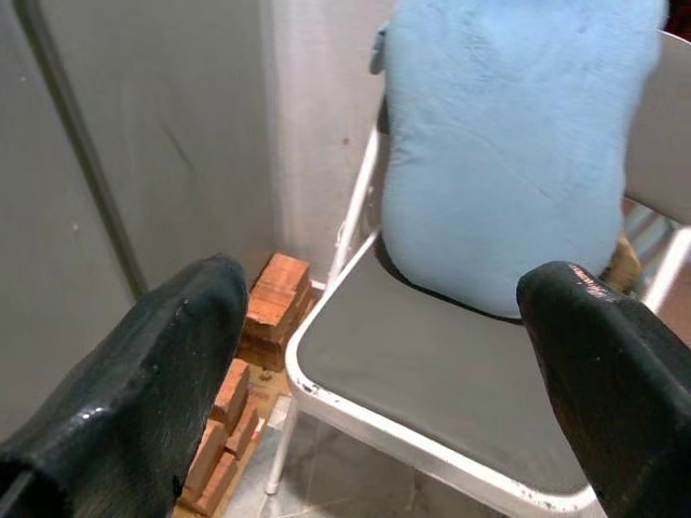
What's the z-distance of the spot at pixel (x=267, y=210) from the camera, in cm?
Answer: roughly 90 centimetres
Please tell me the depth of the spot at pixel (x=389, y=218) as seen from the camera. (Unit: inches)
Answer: roughly 25 inches
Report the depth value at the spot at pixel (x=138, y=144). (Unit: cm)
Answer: roughly 47 centimetres
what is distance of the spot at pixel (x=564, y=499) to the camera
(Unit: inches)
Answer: roughly 17 inches
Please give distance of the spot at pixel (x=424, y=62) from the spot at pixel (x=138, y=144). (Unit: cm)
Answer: roughly 35 centimetres
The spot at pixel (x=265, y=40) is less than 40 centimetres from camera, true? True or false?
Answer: false
